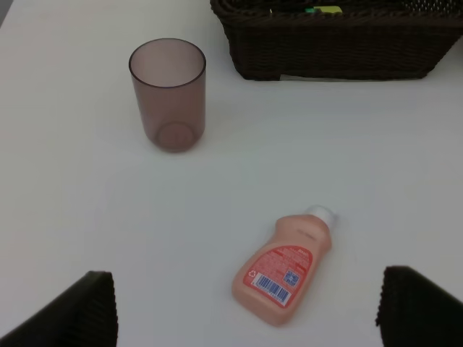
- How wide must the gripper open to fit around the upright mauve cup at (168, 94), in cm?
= 6.4
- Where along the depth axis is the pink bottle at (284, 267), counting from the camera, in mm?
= 362
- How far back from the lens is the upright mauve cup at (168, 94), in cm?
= 38.4
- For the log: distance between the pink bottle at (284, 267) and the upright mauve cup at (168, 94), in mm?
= 179
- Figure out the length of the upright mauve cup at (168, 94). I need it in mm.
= 111
